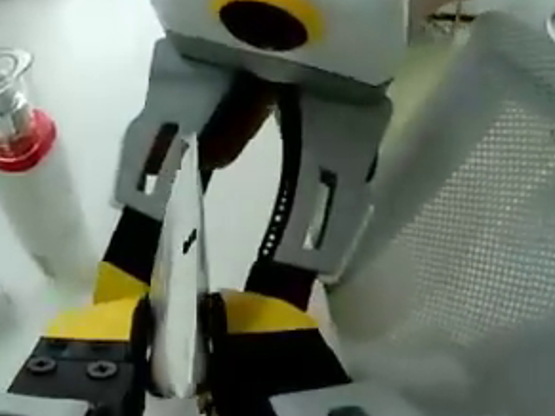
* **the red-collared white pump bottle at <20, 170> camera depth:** 0.162 metres.
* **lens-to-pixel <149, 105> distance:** 0.134 metres.
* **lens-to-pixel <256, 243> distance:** 0.304 metres.
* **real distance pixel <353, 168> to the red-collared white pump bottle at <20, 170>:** 0.148 metres.
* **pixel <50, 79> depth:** 0.404 metres.
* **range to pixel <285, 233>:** 0.135 metres.
